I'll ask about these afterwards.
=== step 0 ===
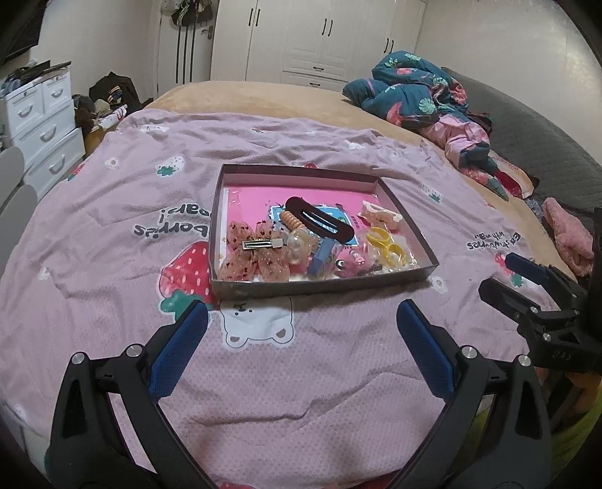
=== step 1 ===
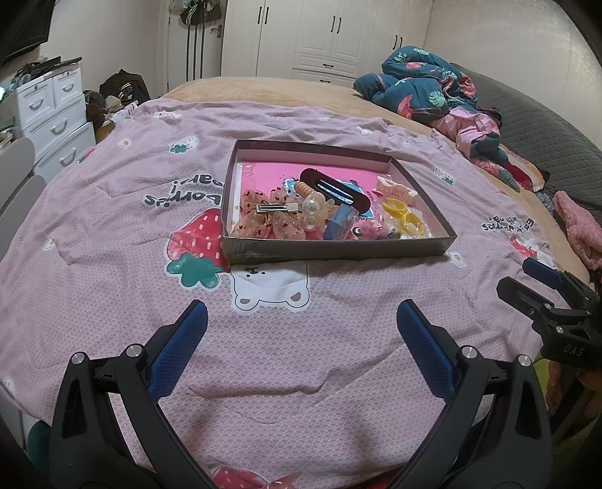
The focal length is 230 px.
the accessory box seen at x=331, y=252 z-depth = 23.9 cm
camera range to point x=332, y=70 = 214.3 cm
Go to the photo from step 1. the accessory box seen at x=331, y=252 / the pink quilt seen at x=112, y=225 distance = 27.8 cm
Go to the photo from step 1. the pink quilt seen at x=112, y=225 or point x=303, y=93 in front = the pink quilt seen at x=112, y=225
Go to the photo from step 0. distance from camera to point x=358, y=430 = 15.6 cm
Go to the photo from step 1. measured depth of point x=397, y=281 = 24.3 cm
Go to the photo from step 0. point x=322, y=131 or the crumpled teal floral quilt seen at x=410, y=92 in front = point x=322, y=131
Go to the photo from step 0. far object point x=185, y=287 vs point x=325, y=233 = point x=325, y=233
